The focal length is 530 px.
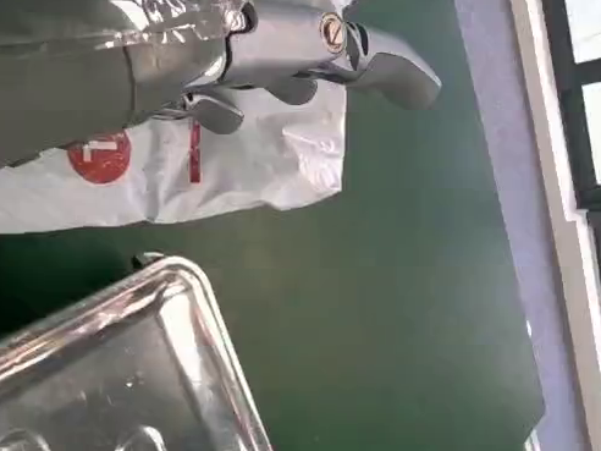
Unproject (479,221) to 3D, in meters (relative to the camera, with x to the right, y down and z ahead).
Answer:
(0.196, -0.004, 0.577)

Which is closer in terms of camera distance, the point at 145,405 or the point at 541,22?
the point at 145,405

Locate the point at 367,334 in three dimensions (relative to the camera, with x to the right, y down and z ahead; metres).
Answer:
(0.055, 0.090, 0.433)

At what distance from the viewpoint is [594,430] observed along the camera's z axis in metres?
2.527

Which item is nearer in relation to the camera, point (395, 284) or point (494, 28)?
point (395, 284)

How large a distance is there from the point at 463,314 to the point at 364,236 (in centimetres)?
18.3

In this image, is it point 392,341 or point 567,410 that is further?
point 567,410

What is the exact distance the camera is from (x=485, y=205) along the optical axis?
23.09 inches

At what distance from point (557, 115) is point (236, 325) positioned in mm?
2343

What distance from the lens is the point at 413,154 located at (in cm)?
49.2

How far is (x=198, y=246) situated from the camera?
319 millimetres

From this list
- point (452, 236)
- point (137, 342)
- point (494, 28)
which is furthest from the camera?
point (494, 28)

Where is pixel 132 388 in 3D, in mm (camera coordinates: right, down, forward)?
(-73, 71, 226)

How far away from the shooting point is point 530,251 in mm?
2181

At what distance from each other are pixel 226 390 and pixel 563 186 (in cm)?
238.7

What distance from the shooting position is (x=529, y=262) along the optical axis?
7.143 ft

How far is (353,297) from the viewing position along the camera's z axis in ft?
1.380

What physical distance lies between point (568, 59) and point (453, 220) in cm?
212.0

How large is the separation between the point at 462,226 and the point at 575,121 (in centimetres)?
210.7

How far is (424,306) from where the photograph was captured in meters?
0.496

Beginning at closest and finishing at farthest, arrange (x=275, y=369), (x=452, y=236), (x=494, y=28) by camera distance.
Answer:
1. (x=275, y=369)
2. (x=452, y=236)
3. (x=494, y=28)

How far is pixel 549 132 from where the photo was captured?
223.6cm

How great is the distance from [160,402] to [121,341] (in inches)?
1.42
